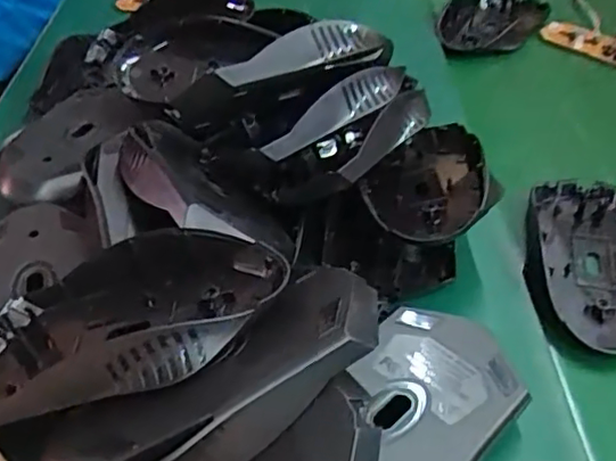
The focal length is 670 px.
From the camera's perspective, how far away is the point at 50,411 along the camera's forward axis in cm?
20.9

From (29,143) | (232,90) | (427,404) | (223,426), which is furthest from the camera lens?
(29,143)

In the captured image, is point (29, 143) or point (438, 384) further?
point (29, 143)

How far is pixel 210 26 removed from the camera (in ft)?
1.248

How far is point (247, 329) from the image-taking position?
21.6 cm

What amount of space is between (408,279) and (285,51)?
0.118 metres

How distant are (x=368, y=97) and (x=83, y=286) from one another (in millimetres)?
148

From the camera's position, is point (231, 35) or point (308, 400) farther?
point (231, 35)

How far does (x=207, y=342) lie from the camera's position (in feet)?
0.661

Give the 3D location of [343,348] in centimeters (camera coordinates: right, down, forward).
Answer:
(1.0, 3.4, 19.6)

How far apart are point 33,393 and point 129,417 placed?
0.114 feet

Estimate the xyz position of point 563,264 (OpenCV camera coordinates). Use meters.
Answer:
(0.121, 0.016, 0.319)

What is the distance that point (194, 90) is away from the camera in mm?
274

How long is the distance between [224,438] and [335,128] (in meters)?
0.158

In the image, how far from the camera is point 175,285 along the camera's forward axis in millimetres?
249

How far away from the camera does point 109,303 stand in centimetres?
25.4

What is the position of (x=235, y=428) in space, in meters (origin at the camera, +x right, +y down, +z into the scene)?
(-0.020, 0.056, 0.190)

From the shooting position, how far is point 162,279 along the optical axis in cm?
24.9

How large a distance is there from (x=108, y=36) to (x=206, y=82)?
0.689 ft

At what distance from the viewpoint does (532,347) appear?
0.919 ft

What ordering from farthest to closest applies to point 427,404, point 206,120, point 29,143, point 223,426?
point 29,143, point 206,120, point 427,404, point 223,426
